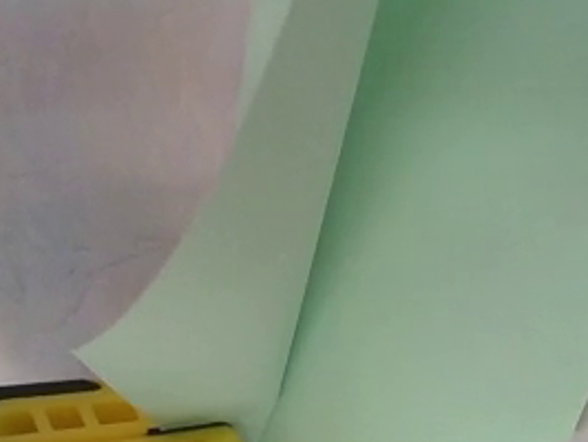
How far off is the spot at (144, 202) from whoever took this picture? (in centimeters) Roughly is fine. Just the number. 23
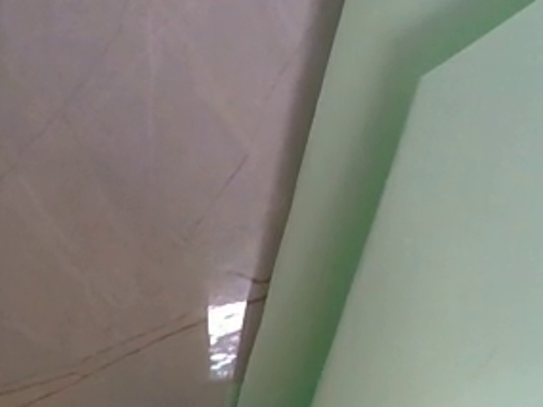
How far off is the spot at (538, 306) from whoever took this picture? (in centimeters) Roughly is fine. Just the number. 11
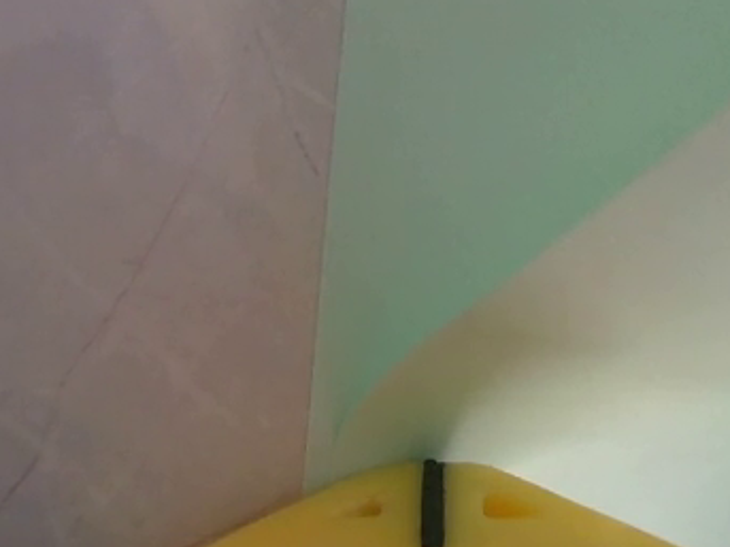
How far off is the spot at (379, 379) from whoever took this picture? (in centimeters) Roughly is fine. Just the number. 9
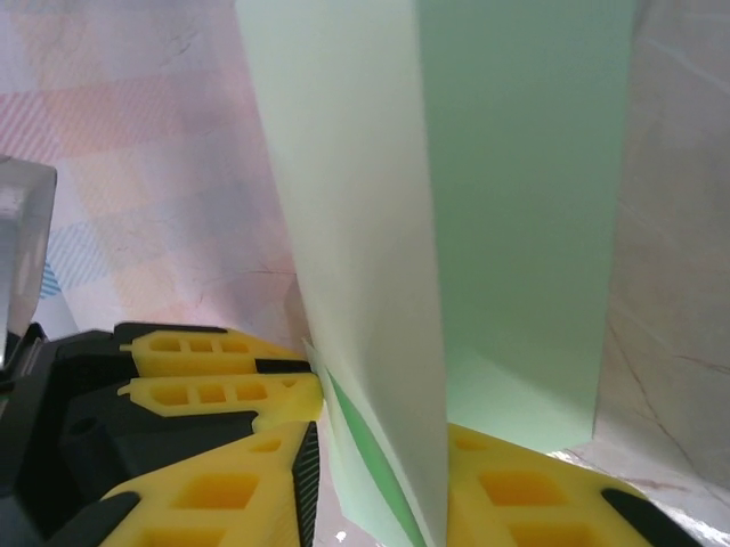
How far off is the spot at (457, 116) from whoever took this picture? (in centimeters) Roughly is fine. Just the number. 8
